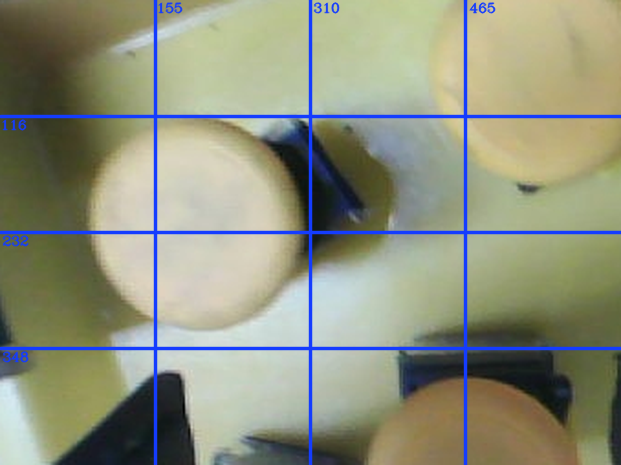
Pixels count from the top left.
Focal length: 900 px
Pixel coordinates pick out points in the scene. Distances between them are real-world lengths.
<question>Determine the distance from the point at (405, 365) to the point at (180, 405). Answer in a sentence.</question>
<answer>The point at (180, 405) lies at a distance from the point at (405, 365) of about 4.2in.</answer>
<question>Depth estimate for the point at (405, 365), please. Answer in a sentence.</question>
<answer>The z-distance from the camera to the point at (405, 365) is 8.1in.</answer>
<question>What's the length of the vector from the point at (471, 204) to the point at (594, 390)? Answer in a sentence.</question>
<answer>As the crow flies, the point at (471, 204) to the point at (594, 390) is 2.2in.</answer>
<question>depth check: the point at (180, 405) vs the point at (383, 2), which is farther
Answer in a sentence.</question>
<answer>In this photo, of the point at (180, 405) and the point at (383, 2), the more distant one is the point at (383, 2).</answer>
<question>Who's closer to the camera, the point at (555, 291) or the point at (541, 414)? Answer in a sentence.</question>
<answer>For the point at (555, 291) versus the point at (541, 414), closer to the camera is the point at (541, 414).</answer>
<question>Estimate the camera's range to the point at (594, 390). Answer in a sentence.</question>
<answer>The scene depth at the point at (594, 390) is 8.9in.</answer>
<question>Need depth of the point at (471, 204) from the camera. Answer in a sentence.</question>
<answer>Looking through the camera, the point at (471, 204) is about 9.0in away.</answer>
